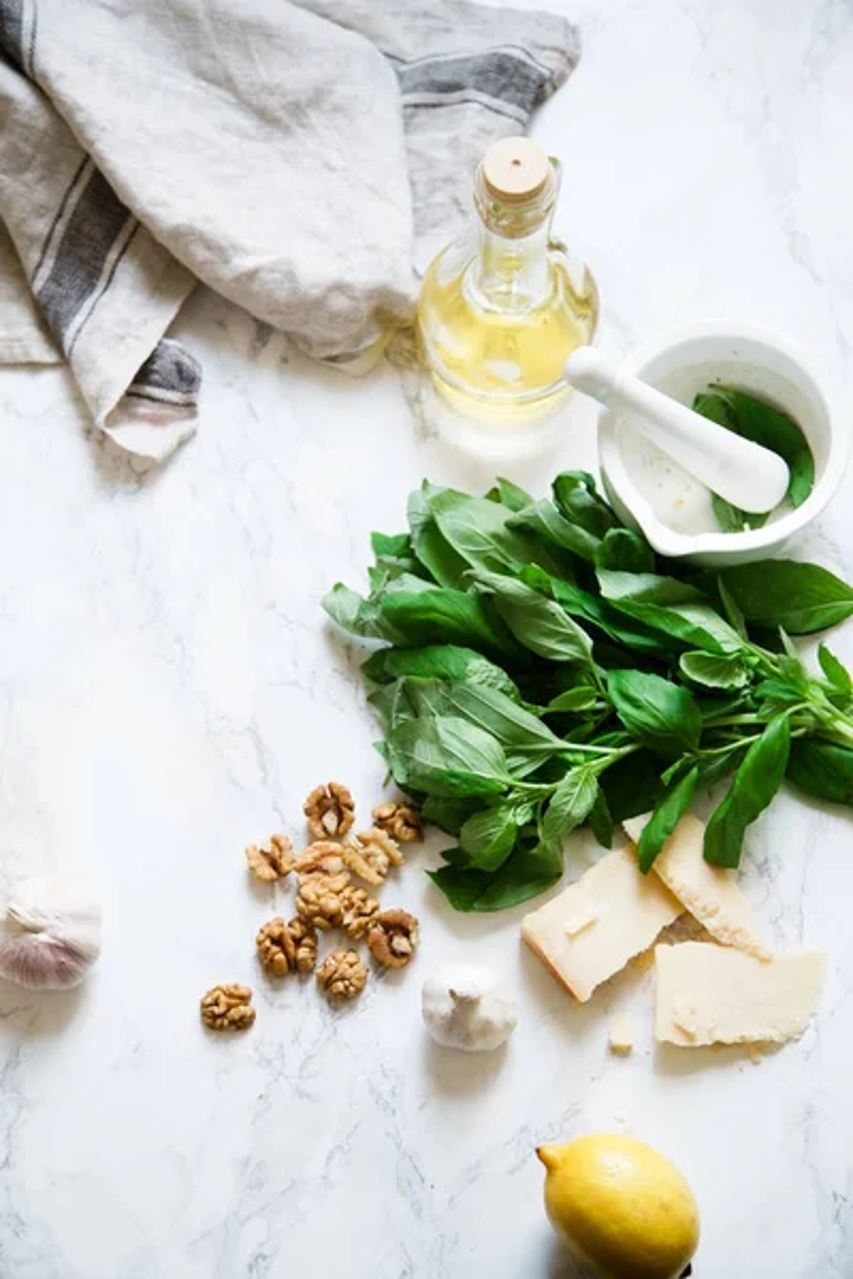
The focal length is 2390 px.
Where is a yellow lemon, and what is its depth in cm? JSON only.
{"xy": [621, 1207], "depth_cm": 102.1}
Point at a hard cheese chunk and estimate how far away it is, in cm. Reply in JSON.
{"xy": [732, 994], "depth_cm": 109.1}
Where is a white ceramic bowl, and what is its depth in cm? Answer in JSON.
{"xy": [747, 374], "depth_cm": 111.5}
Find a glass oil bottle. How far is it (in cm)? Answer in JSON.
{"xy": [506, 299], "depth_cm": 113.9}
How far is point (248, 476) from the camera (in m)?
1.179
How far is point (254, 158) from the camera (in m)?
1.191
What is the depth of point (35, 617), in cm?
116.2
